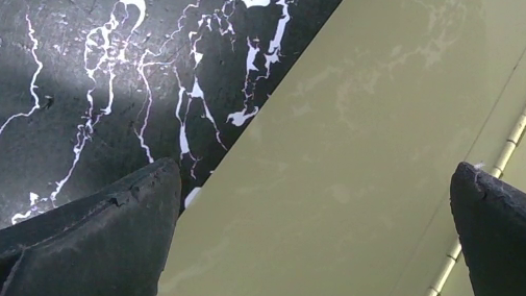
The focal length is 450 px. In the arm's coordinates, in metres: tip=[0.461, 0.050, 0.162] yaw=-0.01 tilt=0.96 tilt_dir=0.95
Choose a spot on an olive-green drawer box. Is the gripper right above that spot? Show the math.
Olive-green drawer box: pixel (429, 152)
Spot straight below the gripper: (159, 117)
Gap right in the picture ≈ 0.063 m
Gap up in the picture ≈ -0.003 m
Picture right, in the arm's axes = (cos(yaw), sin(yaw)) = (cos(-0.01), sin(-0.01)) = (1.000, -0.010)
Picture up, in the arm's axes = (-sin(yaw), cos(yaw)) = (0.010, 1.000)
Move = gap right × picture right + gap up × picture up = 0.063 × (1.000, -0.010) + (-0.003) × (0.010, 1.000) = (0.063, -0.004) m
Target = tip + move = (0.461, 0.050) + (0.063, -0.004) = (0.524, 0.046) m
Distance to move = √(0.063² + (-0.004)²) = 0.063 m
Lined up (within 0.02 m)? 0.063 ≥ 0.02, so no
